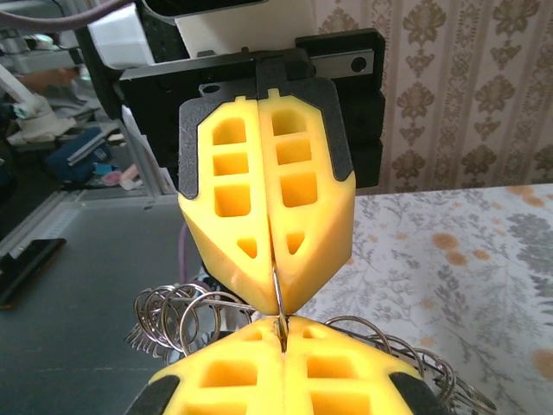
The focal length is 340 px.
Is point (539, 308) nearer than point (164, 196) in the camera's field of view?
Yes

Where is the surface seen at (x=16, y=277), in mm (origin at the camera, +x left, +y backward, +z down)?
(462, -588, 124)

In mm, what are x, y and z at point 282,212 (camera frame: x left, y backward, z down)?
(-1, -92, 1)

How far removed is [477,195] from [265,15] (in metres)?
0.63

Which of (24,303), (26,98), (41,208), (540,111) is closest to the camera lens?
(24,303)

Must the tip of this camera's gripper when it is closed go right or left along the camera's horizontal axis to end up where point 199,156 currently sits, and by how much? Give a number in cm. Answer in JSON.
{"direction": "left", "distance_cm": 2.5}

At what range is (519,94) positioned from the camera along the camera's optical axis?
2.018ft

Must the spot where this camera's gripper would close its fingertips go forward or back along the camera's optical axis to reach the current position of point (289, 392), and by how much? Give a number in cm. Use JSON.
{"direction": "back", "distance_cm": 3.6}

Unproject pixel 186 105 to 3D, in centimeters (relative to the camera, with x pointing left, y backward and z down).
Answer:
(3.1, -11.2, -3.4)

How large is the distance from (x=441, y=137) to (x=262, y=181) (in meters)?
0.68

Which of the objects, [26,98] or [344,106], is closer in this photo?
[344,106]

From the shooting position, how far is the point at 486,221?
57.1 centimetres

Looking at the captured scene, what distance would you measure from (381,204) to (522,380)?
35.0cm

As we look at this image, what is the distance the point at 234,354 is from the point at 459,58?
26.64 inches

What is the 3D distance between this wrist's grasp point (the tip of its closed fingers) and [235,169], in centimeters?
5.0

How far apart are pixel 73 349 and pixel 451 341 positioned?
19.77 inches

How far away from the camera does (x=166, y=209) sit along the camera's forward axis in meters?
0.72

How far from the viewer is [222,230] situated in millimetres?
91

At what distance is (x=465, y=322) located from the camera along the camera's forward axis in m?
0.43

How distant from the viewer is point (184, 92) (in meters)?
0.13

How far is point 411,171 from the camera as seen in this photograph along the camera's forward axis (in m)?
0.72

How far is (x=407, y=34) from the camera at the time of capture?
570mm

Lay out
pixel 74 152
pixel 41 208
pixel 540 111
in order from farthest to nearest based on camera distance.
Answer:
pixel 74 152 → pixel 41 208 → pixel 540 111

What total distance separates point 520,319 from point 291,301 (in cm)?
46.4

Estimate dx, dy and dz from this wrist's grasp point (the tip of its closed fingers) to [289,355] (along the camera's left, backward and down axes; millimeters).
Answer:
(-1, 24, -5)

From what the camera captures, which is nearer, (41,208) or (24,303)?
(24,303)

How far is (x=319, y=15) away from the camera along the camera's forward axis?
0.56 m
